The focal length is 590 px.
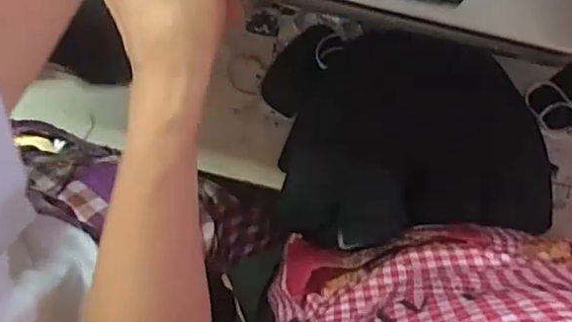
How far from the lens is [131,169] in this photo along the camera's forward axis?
31.3cm

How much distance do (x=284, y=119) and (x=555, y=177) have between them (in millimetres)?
255

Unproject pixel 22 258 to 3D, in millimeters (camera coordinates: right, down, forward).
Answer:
(-161, 59, 358)

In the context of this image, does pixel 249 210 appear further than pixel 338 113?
Yes

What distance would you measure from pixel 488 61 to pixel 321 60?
14.9cm

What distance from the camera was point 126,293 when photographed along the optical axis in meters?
0.307

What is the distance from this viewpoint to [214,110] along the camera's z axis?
0.579 meters

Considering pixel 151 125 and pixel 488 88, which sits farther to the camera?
pixel 488 88

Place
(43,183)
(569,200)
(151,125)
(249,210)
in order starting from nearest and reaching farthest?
(151,125) → (43,183) → (569,200) → (249,210)

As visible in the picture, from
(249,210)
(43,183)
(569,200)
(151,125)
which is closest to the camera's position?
(151,125)

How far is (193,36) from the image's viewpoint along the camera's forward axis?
30.8 centimetres

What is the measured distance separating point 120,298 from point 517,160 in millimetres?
348

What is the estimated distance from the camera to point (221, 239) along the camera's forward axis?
602mm

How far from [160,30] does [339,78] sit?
0.876ft

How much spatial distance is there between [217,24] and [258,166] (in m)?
0.273

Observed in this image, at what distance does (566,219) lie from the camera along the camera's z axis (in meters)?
0.540

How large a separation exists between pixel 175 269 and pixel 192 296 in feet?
0.068

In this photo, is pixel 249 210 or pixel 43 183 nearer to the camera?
pixel 43 183

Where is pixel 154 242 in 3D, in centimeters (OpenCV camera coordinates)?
(-6.9, 4.3, 31.1)

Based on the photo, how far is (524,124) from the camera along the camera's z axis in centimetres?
49.5

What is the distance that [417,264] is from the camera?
0.369m

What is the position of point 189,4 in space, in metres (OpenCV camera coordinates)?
(-0.051, -0.083, 0.307)

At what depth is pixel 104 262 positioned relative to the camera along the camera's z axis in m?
0.319
